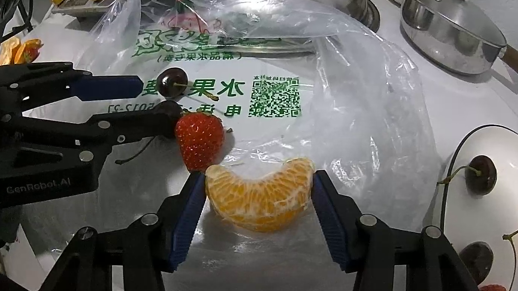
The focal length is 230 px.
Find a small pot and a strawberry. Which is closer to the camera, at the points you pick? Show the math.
Small pot: pixel (448, 28), depth ≈ 17.3 cm
Strawberry: pixel (199, 131), depth ≈ 14.0 cm
Compare the depths: 14.0 < 17.3
Answer: strawberry
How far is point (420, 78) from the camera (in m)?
0.20
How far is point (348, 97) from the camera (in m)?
0.15
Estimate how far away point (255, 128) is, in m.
0.17
